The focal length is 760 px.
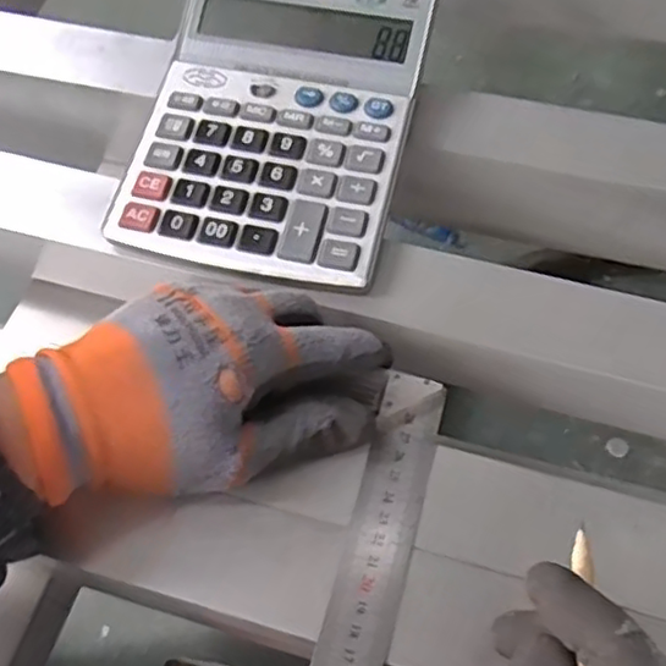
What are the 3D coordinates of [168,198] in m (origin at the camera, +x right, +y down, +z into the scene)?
(-0.089, -0.072, 0.410)

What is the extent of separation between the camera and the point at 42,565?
0.389m

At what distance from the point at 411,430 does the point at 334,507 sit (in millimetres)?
51

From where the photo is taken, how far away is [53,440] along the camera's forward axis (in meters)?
0.300

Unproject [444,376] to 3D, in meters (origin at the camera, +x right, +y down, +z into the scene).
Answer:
(0.059, 0.024, 0.413)

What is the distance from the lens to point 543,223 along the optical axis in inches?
19.20

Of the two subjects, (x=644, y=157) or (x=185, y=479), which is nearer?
(x=185, y=479)

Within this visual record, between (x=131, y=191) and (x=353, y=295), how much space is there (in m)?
0.134

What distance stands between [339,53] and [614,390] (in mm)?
246

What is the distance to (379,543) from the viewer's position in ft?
1.096

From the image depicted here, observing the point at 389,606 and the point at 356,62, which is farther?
the point at 356,62

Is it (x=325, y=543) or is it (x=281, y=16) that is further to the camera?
(x=281, y=16)

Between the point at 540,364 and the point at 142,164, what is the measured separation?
0.791ft

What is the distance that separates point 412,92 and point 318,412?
20.5 centimetres

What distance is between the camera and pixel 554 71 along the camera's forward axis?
1350 mm

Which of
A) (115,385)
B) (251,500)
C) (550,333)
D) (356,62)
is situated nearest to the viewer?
(115,385)

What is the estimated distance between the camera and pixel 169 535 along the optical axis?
336mm

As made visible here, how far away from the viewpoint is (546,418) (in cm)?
107.0

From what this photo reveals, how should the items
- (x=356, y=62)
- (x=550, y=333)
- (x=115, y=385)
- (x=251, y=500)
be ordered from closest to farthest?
(x=115, y=385)
(x=251, y=500)
(x=550, y=333)
(x=356, y=62)

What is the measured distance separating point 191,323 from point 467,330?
153 millimetres

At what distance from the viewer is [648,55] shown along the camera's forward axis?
4.360 feet

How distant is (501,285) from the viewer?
40.7 centimetres

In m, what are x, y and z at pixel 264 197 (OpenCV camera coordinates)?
(-0.037, -0.072, 0.409)
